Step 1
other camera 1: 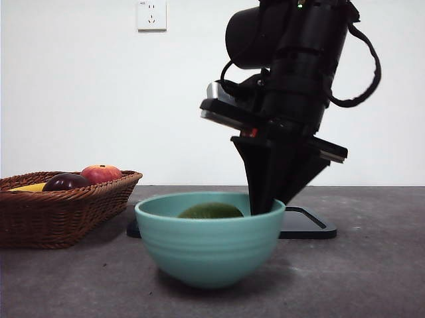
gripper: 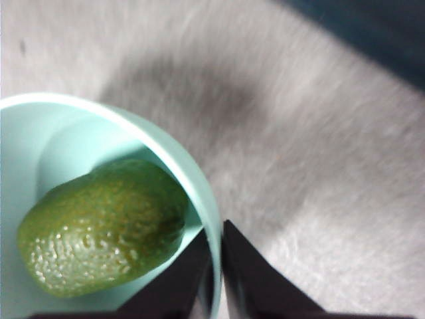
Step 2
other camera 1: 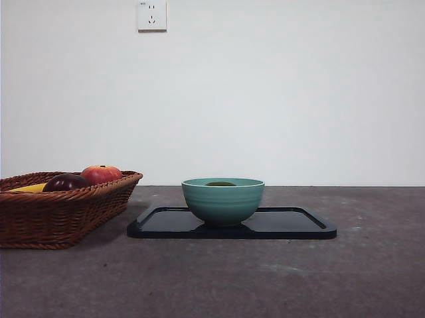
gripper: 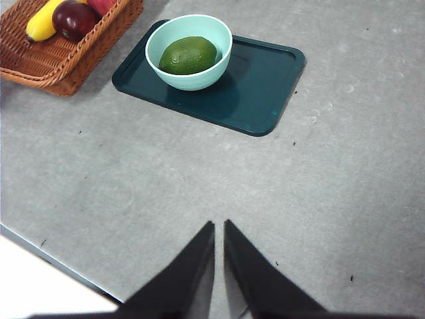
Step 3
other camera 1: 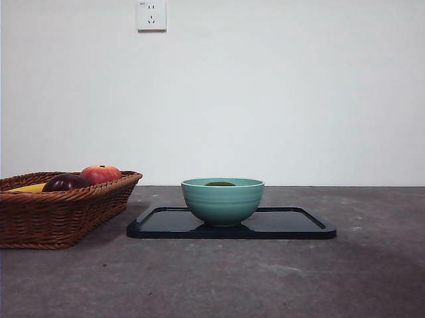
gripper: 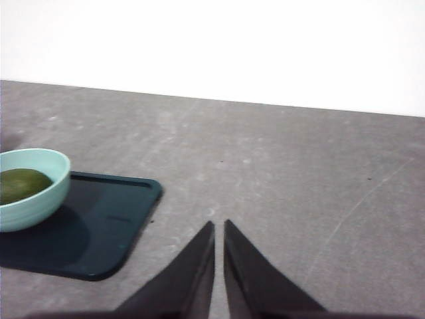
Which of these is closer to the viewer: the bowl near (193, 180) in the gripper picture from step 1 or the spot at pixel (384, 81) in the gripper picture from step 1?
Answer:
The bowl near (193, 180) in the gripper picture from step 1
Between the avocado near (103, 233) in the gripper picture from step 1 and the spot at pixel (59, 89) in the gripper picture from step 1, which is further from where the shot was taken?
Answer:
The spot at pixel (59, 89) in the gripper picture from step 1
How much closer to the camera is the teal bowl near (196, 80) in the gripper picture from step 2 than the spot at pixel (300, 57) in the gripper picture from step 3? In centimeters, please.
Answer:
27.0cm
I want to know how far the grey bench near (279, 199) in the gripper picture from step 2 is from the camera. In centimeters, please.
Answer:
Approximately 35.1cm
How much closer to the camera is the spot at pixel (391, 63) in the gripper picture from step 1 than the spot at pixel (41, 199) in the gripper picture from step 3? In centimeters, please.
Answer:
18.8cm
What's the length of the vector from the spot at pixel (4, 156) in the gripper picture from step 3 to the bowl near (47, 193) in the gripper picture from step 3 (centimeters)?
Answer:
Approximately 11.0cm
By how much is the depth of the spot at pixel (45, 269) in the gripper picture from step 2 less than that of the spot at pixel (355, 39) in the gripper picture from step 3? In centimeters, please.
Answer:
28.1cm
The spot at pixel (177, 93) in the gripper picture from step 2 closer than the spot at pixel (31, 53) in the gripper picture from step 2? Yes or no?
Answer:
Yes
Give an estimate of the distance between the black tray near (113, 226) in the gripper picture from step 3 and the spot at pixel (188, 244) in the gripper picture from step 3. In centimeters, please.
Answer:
Approximately 27.8cm
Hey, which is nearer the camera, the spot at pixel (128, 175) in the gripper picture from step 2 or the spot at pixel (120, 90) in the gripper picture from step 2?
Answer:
The spot at pixel (128, 175) in the gripper picture from step 2
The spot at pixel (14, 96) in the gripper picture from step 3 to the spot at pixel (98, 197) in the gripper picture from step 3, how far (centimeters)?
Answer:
Approximately 51.2cm
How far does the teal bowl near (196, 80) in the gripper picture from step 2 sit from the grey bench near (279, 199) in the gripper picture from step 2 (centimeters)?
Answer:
Approximately 18.5cm
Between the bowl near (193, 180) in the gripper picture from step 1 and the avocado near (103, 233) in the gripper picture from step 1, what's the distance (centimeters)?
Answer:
Approximately 4.3cm
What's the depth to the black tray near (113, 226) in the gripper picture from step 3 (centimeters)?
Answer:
Approximately 34.9cm
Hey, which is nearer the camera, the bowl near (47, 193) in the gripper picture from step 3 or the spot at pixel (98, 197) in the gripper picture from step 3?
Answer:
The bowl near (47, 193) in the gripper picture from step 3
